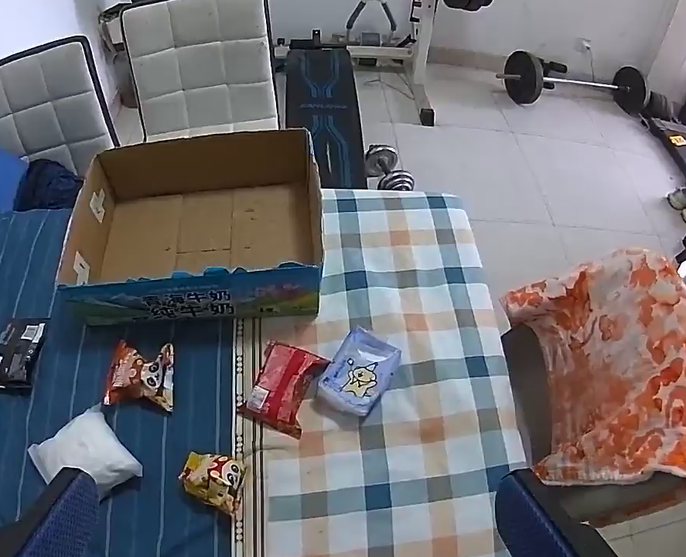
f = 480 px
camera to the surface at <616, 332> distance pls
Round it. 60 centimeters
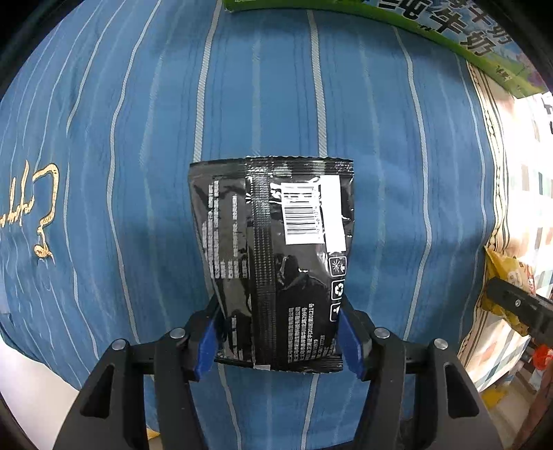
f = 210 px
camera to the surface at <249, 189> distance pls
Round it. 8 centimeters
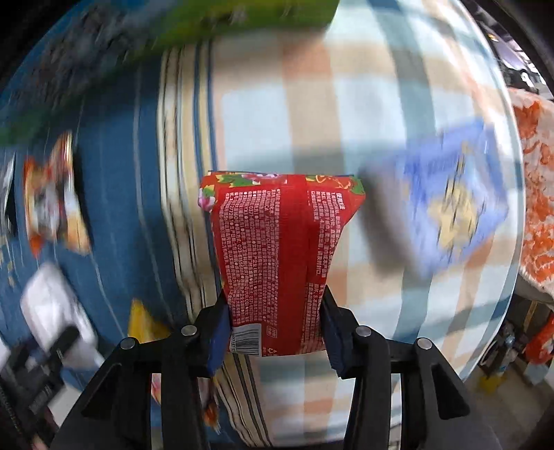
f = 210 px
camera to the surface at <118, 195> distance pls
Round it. 10 centimeters
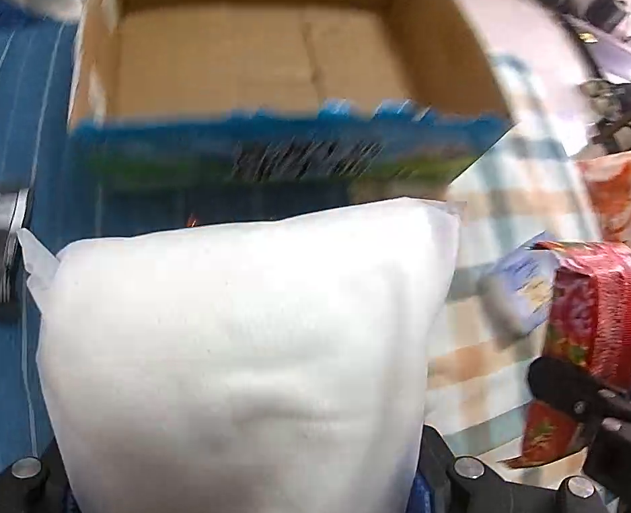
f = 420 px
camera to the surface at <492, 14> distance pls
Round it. 183 centimeters
